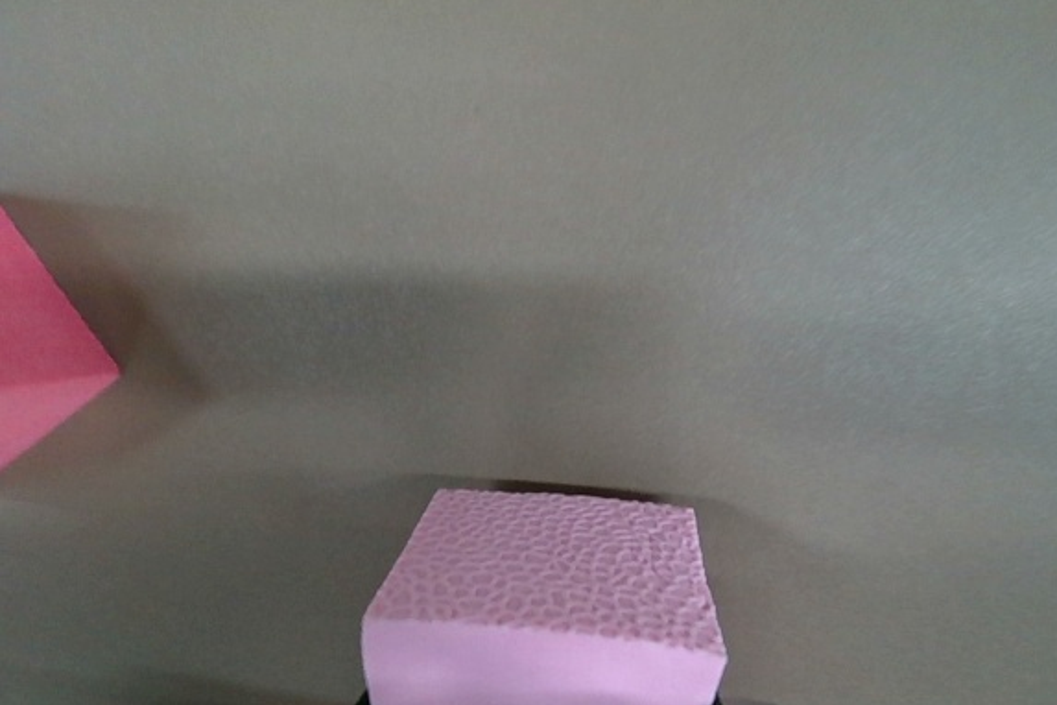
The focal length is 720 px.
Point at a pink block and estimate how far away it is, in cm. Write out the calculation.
Position in the image: (543, 648)
Endpoints: (364, 666), (724, 666)
Size in the image = 724 - 364 = 360 px
Actual size ≈ 6.1 cm
Depth = focal length × actual size / size in the image = 720 × 6.1 / 360 = 12.2 cm
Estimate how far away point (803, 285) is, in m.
0.174
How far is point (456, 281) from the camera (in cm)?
18.1
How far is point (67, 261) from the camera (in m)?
0.189
